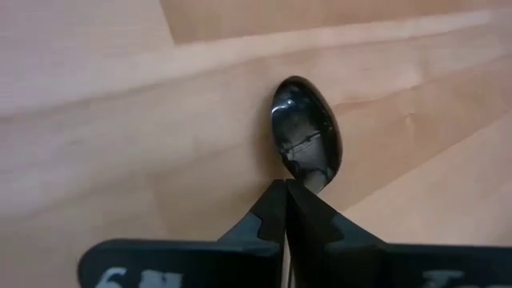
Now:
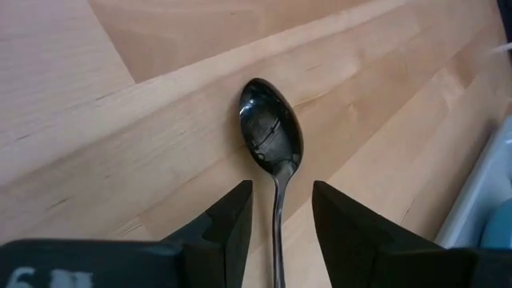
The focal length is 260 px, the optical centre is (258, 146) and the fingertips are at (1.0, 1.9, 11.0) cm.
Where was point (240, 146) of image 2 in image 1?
[268, 134]
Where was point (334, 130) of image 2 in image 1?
[385, 140]
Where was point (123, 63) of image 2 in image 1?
[167, 24]
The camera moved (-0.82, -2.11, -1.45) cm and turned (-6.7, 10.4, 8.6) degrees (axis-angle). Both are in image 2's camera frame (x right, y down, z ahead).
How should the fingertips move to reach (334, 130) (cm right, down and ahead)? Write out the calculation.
In image 1: (385, 140)
Lens distortion: small
With the camera's turn undone = (385, 140) rotated by (6.7, -10.4, -8.6) degrees = (328, 96)
Parallax in y = 96 − 130 = -34 px
Pixels from centre = 96 − 146 = -50 px
Depth = (focal length × move down − pixels from centre × move ahead) / parallax = (260 × (-2.11) − (-50) × (-1.45)) / (-34) = (-548.6 − 72.5) / (-34) = -621.1 / (-34) = 18.3 cm
Right of the camera = (x − centre x) × depth / focal length = (334 − 258) × 18.3 / 260 = 5.3 cm
Down from the camera = (y − centre y) × depth / focal length = (130 − 146) × 18.3 / 260 = -1.1 cm
From the fingertips = (right, down, depth) − fingertips = (5.3, -1.1, 18.3) − (1.0, 1.9, 11.0) = (4.3, -3.0, 7.3) cm
Would the fingertips close on that exact spot? no
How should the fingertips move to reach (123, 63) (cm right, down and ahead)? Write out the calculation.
In image 1: (167, 24)
Lens distortion: small
With the camera's turn undone = (167, 24) rotated by (6.7, -10.4, -8.6) degrees = (78, -8)
Parallax in y = -8 − 63 = -71 px
Pixels from centre = -8 − 146 = -154 px
Depth = (focal length × move down − pixels from centre × move ahead) / parallax = (260 × (-2.11) − (-154) × (-1.45)) / (-71) = (-548.6 − 223.3) / (-71) = -771.9 / (-71) = 10.9 cm
Right of the camera = (x − centre x) × depth / focal length = (123 − 258) × 10.9 / 260 = -5.7 cm
Down from the camera = (y − centre y) × depth / focal length = (63 − 146) × 10.9 / 260 = -3.5 cm
From the fingertips = (right, down, depth) − fingertips = (-5.7, -3.5, 10.9) − (1.0, 1.9, 11.0) = (-6.7, -5.4, -0.1) cm
Would the fingertips close on that exact spot? no
